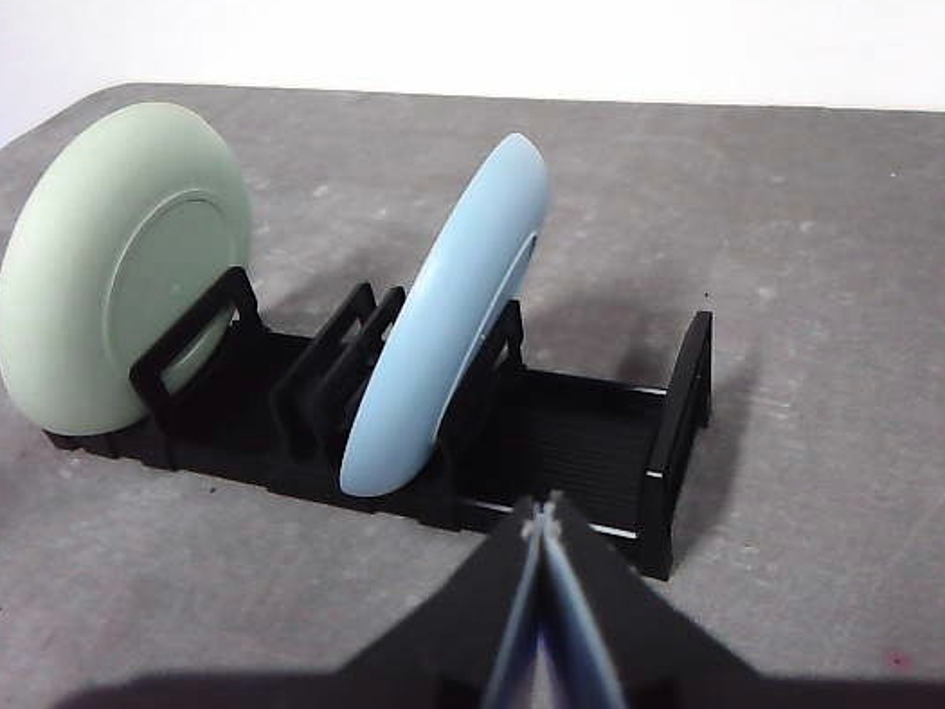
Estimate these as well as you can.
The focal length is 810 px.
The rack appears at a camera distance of 47.4 cm.
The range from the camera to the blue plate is 32.5 cm.
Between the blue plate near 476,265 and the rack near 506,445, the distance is 17.3 cm.
